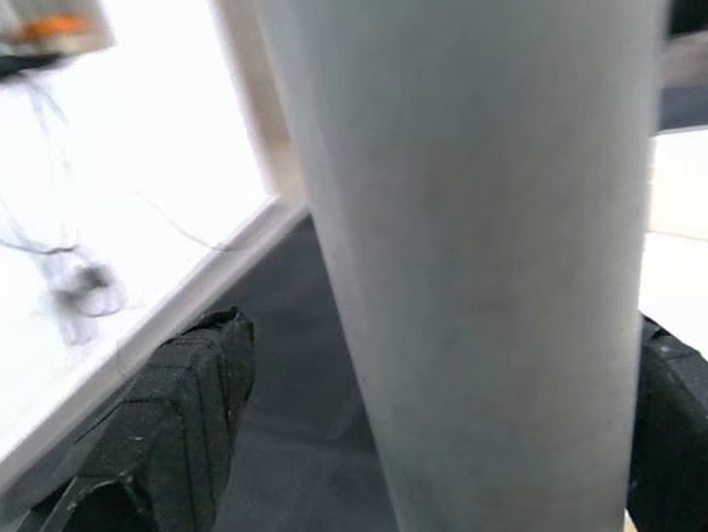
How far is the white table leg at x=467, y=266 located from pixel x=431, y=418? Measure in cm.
2 cm

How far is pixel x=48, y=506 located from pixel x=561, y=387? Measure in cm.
6 cm

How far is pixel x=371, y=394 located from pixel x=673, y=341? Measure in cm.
5 cm

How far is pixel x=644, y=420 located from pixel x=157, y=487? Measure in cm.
7 cm

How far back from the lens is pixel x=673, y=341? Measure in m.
0.08 m

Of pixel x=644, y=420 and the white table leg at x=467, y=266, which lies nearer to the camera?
The white table leg at x=467, y=266

